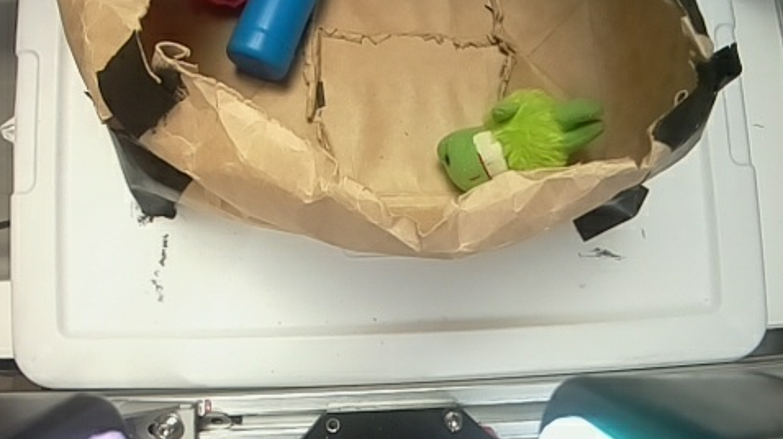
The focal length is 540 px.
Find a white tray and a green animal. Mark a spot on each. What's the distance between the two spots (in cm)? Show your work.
White tray: pixel (192, 302), depth ~ 29.0 cm
Green animal: pixel (531, 131), depth ~ 25.8 cm
Difference across the image ~ 19.1 cm
Depth difference = 29.0 - 25.8 = 3.2 cm
Total distance = sqrt(difference across the image**2 + depth difference**2) = sqrt(19.1**2 + 3.2**2) = 19.4 cm
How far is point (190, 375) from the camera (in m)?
0.285
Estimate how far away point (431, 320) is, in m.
0.287
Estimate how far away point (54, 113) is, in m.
0.302
